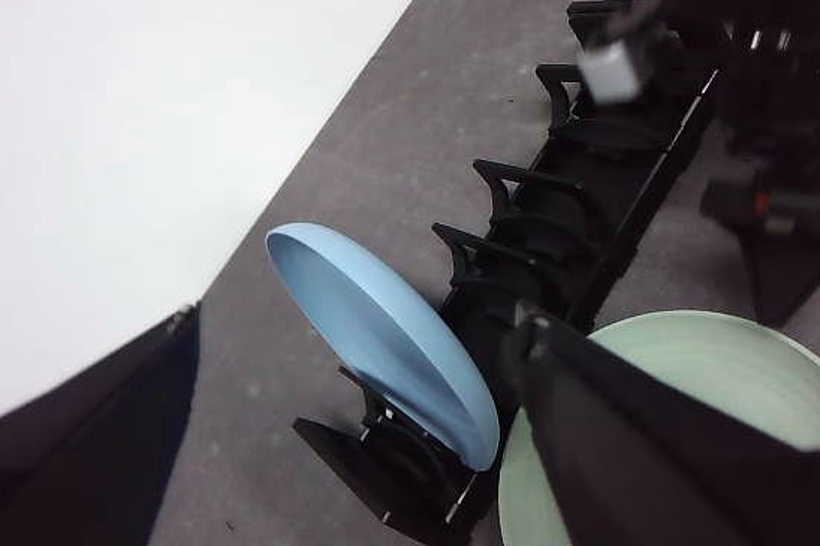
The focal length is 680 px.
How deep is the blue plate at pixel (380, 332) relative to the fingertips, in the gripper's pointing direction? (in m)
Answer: 0.319 m
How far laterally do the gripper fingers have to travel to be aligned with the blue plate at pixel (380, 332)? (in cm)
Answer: 1.8 cm right
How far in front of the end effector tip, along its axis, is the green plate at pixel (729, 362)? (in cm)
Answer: 22.0 cm
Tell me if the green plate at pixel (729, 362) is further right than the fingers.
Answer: yep
